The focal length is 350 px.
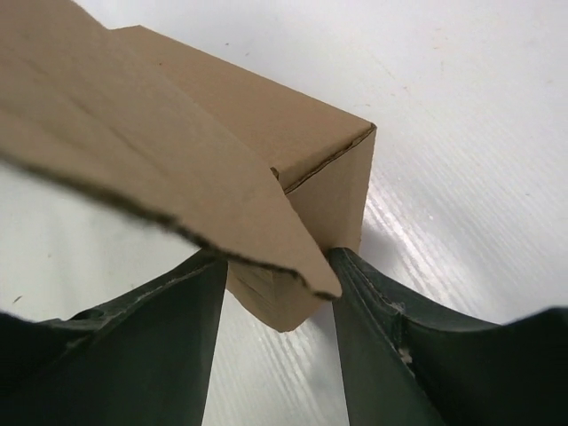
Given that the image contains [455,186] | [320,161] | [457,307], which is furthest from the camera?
[455,186]

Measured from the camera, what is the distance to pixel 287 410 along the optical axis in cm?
19.2

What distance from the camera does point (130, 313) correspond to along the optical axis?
7.4cm

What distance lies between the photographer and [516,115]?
0.658ft

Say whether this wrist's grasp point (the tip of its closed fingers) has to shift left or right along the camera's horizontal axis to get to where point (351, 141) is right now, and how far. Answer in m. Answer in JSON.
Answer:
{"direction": "right", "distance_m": 0.026}

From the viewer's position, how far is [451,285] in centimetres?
18.4

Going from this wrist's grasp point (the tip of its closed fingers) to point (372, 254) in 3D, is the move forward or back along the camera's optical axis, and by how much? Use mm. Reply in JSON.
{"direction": "forward", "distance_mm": 55}

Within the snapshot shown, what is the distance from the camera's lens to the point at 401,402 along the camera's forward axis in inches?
2.70

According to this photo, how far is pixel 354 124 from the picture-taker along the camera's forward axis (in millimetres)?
123

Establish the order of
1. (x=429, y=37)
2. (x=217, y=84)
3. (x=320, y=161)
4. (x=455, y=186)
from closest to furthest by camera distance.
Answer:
(x=320, y=161) < (x=217, y=84) < (x=455, y=186) < (x=429, y=37)

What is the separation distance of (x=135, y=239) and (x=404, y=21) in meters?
0.261

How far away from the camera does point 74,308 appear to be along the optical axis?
274 mm

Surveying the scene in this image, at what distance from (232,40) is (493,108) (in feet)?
0.723

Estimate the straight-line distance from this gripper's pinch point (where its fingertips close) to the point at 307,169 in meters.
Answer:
0.053

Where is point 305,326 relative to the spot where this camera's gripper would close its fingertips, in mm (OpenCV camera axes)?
(17, 49, 55)

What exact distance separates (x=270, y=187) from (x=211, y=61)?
0.321 feet

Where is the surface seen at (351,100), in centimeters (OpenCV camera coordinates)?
(4.9, -7.7, 24.5)

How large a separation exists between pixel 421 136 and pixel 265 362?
0.168 m

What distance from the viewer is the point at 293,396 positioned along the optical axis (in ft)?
0.635

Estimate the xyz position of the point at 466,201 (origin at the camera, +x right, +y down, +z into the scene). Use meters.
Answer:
(0.104, -0.005, 0.195)

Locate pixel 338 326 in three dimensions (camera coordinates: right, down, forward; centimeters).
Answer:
(2.0, 4.2, 12.5)

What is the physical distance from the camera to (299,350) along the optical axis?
7.91 inches

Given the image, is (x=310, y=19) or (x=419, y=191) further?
(x=310, y=19)

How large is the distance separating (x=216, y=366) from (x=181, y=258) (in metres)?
0.079

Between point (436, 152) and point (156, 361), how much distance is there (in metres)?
0.197

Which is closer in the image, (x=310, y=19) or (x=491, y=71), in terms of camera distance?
(x=491, y=71)

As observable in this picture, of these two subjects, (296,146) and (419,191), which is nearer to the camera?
(296,146)
